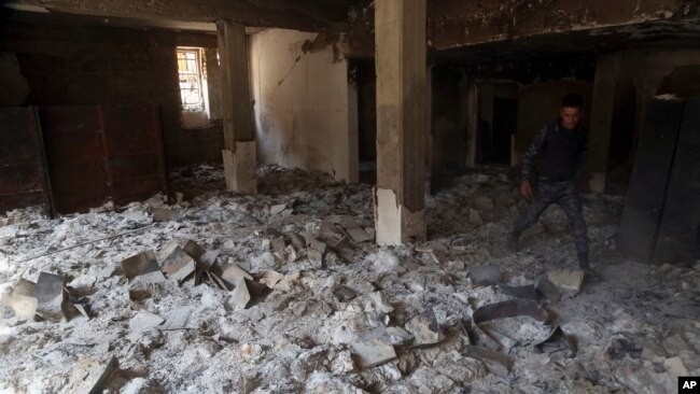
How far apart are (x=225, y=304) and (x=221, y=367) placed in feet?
3.06

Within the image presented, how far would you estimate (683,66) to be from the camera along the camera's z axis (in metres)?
5.89

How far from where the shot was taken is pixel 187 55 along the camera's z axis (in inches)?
452

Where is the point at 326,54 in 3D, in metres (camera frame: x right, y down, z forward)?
(-0.46, -2.83, 8.70)

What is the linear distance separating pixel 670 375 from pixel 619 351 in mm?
320

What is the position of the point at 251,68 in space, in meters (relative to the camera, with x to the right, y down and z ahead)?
(-2.61, -3.41, 11.62)

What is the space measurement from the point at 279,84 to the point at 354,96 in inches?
108

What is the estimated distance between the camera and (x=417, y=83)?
4562 mm

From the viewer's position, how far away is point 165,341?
319 cm

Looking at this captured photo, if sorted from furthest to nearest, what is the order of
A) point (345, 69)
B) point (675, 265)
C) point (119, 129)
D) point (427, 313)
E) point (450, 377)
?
point (345, 69), point (119, 129), point (675, 265), point (427, 313), point (450, 377)

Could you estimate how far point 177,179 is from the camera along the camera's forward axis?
9641 millimetres

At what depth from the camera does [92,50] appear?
969 cm

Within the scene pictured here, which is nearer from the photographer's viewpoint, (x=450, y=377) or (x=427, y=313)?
(x=450, y=377)

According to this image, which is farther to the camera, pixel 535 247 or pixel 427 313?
pixel 535 247

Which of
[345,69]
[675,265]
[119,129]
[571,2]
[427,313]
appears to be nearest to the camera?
[427,313]

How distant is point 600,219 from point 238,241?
4.66 meters

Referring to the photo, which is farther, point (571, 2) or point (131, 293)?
point (571, 2)

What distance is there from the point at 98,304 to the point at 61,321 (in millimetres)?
315

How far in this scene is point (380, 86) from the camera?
4695 millimetres

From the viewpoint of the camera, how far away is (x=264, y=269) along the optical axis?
445cm

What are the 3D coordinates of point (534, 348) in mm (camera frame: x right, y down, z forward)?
(1275, 1045, 3023)

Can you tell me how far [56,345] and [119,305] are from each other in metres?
0.64

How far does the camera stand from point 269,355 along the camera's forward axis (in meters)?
3.00
